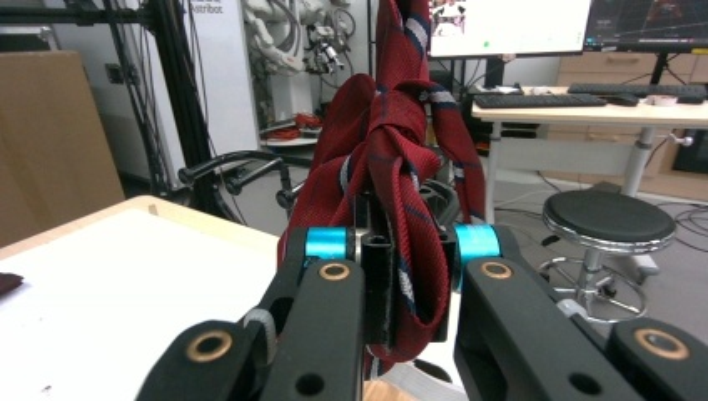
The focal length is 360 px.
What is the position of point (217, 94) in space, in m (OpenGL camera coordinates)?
(-0.853, 0.656, -2.262)

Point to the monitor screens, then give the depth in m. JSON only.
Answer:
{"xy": [508, 25], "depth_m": 1.398}

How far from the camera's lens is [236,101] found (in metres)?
2.379

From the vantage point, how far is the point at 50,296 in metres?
0.430

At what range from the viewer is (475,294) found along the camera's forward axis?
0.218 feet

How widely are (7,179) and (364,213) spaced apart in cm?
202.9

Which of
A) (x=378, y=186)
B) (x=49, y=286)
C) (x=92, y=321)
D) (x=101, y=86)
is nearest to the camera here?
(x=378, y=186)

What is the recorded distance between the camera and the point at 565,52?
139.0cm

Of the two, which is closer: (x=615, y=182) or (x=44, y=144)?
(x=44, y=144)

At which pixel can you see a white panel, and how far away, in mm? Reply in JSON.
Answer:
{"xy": [217, 50], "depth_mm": 2189}

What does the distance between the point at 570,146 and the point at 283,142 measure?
1.966 meters

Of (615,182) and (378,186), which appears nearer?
(378,186)

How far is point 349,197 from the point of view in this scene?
100 millimetres

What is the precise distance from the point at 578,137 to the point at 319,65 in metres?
1.946

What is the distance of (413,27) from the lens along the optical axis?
0.113m

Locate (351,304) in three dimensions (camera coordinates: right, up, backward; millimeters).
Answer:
(0, -18, -61)

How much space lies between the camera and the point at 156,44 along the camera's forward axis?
1.376 meters

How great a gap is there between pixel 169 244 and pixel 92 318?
0.151 meters

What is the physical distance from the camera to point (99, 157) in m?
1.755
